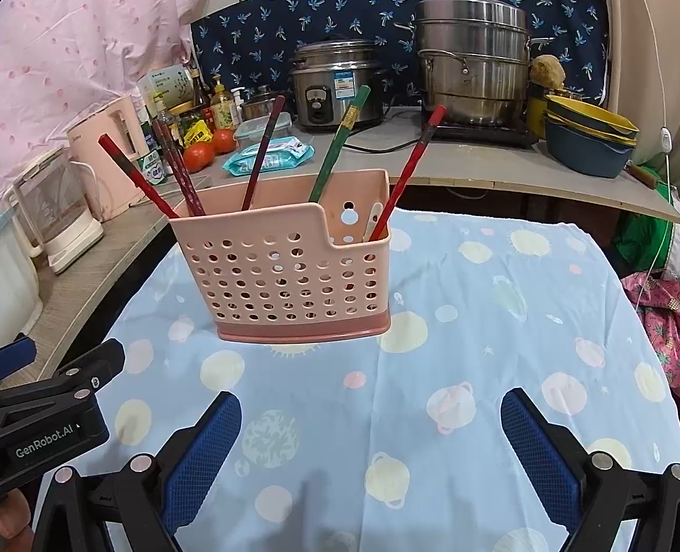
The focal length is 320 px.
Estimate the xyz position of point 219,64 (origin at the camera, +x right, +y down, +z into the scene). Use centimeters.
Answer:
(-47.8, -81.5, 97.5)

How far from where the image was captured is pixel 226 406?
0.097 meters

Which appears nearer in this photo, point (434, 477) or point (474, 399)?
point (434, 477)

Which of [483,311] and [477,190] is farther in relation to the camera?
[477,190]

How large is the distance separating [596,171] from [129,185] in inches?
39.91

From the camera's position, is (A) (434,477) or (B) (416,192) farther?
(B) (416,192)

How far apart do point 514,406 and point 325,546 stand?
17.8 cm

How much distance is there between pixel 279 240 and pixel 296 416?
144mm

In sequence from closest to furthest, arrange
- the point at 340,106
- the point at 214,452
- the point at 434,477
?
the point at 214,452 < the point at 434,477 < the point at 340,106

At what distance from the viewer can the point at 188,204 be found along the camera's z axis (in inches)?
10.81

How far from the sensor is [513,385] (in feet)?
0.792

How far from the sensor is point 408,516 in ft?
0.574

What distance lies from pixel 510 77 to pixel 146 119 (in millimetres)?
1067

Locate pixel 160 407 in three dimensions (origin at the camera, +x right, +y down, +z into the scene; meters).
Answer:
(-0.183, 0.125, 0.266)

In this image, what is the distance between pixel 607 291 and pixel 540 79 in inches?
25.34

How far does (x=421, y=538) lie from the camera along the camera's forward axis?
0.527 ft

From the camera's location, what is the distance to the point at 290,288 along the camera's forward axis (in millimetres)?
275

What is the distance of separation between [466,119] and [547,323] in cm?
54.7

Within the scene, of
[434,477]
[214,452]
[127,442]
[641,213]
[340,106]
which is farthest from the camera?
[340,106]

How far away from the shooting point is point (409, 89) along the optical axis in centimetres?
95.6

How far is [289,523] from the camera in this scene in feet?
0.593

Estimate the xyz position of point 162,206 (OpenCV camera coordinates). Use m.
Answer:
(-0.147, -0.059, 0.233)

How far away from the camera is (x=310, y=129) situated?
2.737 feet
